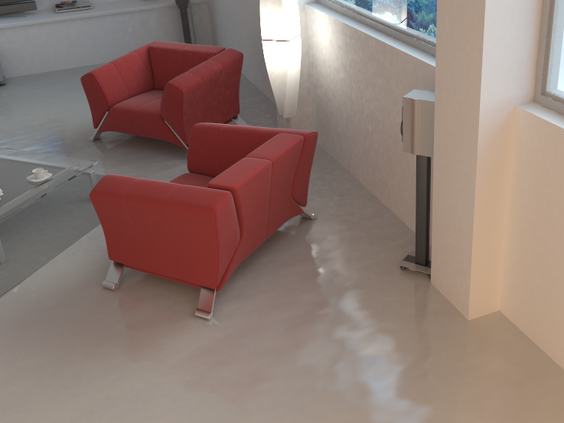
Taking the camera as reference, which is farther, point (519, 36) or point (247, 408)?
point (247, 408)

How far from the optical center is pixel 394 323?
3697 mm

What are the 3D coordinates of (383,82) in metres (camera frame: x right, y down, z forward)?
(0.67, -0.86, 4.45)

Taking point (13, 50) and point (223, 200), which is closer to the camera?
point (223, 200)

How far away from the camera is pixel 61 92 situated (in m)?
7.83

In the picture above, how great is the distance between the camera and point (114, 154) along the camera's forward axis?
6104 millimetres

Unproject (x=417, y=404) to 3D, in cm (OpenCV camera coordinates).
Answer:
(63, 90, 316)

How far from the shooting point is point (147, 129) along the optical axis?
19.4 feet

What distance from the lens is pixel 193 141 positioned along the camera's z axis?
4.68 metres

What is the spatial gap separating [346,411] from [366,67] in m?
2.44

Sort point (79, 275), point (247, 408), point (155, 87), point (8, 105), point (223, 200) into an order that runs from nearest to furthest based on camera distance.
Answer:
point (247, 408) < point (223, 200) < point (79, 275) < point (155, 87) < point (8, 105)

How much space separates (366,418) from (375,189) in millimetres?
2191

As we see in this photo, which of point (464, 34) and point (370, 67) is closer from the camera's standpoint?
point (464, 34)

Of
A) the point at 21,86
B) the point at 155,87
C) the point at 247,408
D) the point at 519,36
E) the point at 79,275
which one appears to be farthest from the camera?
the point at 21,86

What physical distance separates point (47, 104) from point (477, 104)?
18.5 ft

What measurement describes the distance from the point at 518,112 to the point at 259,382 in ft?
5.95

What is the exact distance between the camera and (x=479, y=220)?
3.38 meters

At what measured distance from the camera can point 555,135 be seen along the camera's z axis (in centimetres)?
291

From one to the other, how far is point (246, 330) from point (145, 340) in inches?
21.4

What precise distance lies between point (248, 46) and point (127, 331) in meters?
4.41

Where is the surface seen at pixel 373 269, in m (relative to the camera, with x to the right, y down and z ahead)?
(0.57, 0.36, 4.17)

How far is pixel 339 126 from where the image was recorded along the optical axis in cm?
539

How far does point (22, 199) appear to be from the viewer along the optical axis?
4.77m
